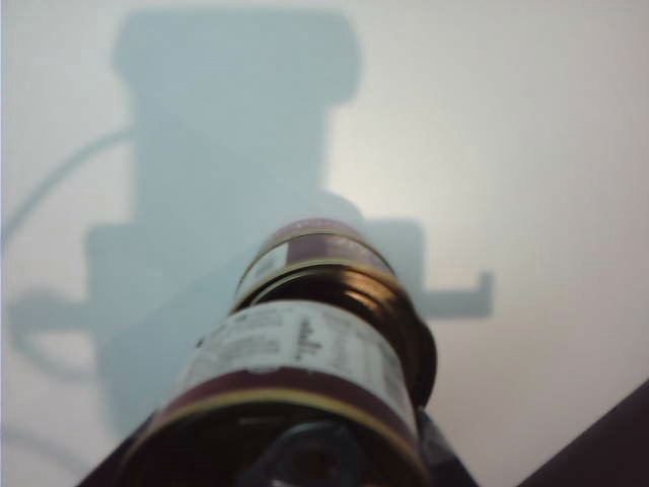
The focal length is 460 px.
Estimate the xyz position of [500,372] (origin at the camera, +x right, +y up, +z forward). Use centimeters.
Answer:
(7.0, -5.4, 19.4)

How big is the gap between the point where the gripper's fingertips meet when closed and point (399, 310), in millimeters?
50

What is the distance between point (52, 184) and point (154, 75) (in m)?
0.054

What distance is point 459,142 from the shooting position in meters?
0.175

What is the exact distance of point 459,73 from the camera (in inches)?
6.70

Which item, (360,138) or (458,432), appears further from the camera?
(458,432)

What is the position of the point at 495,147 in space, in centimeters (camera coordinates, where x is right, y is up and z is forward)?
(6.2, 3.7, 17.6)

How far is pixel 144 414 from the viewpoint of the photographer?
0.186m

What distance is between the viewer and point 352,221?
17.7 centimetres

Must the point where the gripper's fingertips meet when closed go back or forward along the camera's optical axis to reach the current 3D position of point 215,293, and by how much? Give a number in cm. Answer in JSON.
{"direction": "forward", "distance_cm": 8.4}

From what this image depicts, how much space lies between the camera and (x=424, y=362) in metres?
0.134

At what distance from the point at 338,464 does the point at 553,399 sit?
0.509 feet

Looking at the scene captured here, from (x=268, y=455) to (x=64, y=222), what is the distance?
0.135 metres

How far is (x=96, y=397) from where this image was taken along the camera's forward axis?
0.601 ft

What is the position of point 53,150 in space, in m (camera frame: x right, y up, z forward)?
(-0.100, 0.034, 0.165)

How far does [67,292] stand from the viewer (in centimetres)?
17.5

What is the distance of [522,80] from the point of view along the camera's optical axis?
172 millimetres

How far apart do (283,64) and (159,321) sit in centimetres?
10.8

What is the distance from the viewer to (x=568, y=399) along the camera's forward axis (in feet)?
0.651

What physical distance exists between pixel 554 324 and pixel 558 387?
0.094 feet

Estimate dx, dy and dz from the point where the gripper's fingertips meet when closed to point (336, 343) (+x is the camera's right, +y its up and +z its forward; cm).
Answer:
(1.0, 1.8, 0.0)

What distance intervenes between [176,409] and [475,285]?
0.137 metres

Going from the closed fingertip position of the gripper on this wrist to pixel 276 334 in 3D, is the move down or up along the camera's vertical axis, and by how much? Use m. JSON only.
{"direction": "up", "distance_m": 0.019}

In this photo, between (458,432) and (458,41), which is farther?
(458,432)
